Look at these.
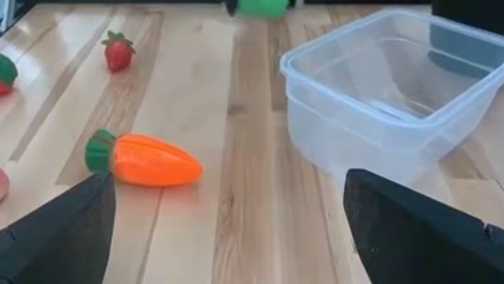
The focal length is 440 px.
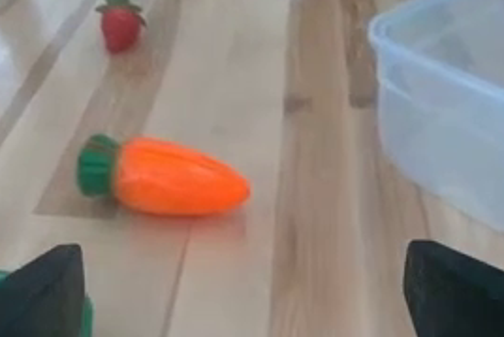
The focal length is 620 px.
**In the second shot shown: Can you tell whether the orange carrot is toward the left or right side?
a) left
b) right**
a

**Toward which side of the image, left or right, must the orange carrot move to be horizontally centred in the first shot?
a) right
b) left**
a

